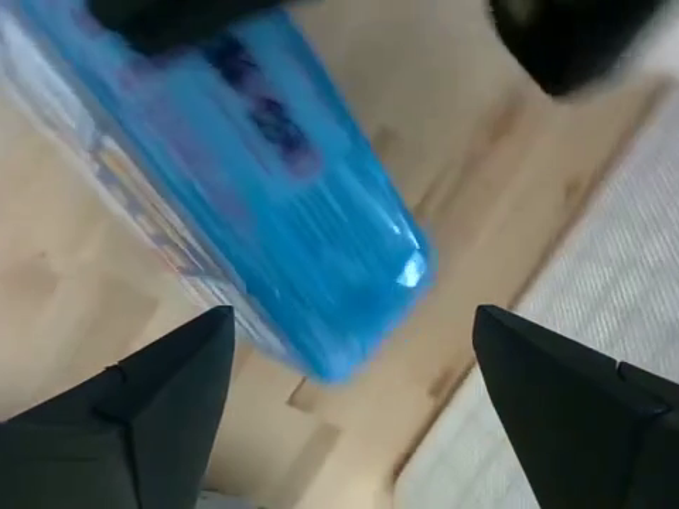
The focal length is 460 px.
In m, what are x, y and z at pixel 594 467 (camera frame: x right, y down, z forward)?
(0.038, 0.032, 0.070)

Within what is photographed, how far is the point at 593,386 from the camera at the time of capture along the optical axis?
70 millimetres

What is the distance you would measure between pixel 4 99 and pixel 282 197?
155mm

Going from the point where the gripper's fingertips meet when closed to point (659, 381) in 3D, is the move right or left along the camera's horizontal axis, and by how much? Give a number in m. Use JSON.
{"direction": "right", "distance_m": 0.042}

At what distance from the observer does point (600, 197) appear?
0.937 feet

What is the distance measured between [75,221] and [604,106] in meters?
0.305

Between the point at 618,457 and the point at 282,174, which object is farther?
the point at 282,174

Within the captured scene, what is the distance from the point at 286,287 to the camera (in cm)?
11.2

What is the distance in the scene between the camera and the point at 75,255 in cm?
20.6

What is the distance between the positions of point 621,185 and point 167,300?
264 mm

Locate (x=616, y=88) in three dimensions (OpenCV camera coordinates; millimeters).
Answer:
(170, -102, 288)

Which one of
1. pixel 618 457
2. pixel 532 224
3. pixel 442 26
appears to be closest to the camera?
pixel 618 457

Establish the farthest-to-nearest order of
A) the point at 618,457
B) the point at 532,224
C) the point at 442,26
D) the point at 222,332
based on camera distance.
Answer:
the point at 532,224 > the point at 442,26 > the point at 222,332 > the point at 618,457

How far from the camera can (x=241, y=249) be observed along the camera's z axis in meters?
0.107

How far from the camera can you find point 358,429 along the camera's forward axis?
0.917 feet

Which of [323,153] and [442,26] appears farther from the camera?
[442,26]

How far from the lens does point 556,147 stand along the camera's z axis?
0.283 metres

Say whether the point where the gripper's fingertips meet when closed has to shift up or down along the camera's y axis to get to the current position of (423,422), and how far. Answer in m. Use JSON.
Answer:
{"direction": "down", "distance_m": 0.088}

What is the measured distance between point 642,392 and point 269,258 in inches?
2.98

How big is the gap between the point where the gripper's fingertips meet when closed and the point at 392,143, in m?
0.159

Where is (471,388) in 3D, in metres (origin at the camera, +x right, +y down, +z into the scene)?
(0.080, 0.081, 0.283)

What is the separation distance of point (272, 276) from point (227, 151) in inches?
1.20

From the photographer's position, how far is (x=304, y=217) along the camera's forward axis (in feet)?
0.362

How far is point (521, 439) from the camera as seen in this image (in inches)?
3.52

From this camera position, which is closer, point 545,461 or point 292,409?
point 545,461

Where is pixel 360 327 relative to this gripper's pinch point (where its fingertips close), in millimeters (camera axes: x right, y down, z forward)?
(-1, 0, 11)
